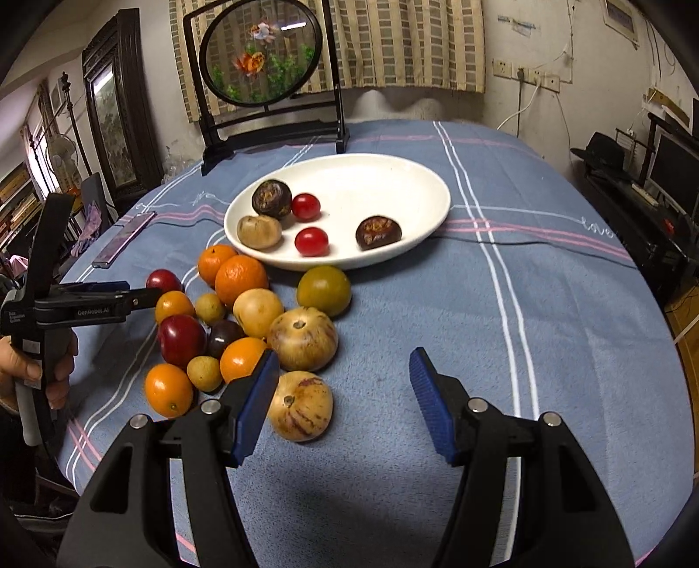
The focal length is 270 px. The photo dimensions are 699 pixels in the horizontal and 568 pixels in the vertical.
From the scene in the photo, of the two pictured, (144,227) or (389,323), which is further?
(144,227)

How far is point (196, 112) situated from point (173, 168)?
424 mm

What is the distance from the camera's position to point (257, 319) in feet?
0.58

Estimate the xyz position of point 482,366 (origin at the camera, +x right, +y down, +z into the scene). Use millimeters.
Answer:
(90, 53, 154)

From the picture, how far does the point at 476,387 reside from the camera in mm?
145

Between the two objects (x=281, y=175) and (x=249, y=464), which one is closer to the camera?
(x=249, y=464)

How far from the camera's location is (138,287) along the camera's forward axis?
265 mm

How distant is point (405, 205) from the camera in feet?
0.98

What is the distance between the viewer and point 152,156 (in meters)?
1.19

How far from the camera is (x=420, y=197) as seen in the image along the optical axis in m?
0.30

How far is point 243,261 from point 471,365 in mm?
186

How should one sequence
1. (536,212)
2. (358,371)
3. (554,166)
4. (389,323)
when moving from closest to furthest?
(358,371) → (389,323) → (536,212) → (554,166)

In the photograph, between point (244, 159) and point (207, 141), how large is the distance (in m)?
0.14

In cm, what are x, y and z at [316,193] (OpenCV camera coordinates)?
(-3.9, -12.5, 34.9)

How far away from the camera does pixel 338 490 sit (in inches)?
4.49

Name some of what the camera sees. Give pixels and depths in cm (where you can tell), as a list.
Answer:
- white plate [371, 184]: 34.6 cm
- red plum [162, 279]: 22.0 cm
- black stand [261, 57]
- pale striped fruit [302, 403]: 12.8 cm

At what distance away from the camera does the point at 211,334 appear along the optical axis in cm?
17.8

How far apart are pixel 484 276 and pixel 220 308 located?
22.4cm
